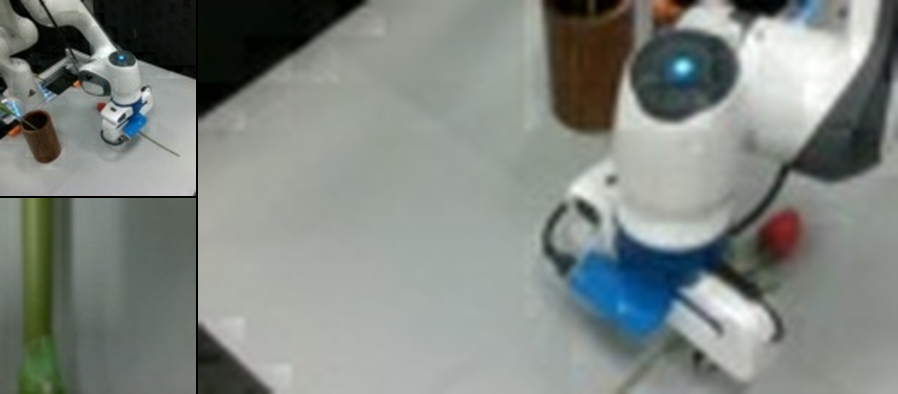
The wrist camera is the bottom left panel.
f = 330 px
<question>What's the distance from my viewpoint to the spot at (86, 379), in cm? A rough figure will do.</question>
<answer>7 centimetres from the camera.</answer>
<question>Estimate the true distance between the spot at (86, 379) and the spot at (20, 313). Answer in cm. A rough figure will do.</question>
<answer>Just about 2 centimetres.</answer>
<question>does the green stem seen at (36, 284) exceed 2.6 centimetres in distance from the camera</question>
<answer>yes</answer>
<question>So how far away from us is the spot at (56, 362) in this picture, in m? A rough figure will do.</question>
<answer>Depth: 0.05 metres.</answer>
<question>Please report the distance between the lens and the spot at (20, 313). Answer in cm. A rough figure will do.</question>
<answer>Roughly 6 centimetres.</answer>
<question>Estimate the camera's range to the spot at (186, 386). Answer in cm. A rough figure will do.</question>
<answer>Looks like 7 centimetres.</answer>
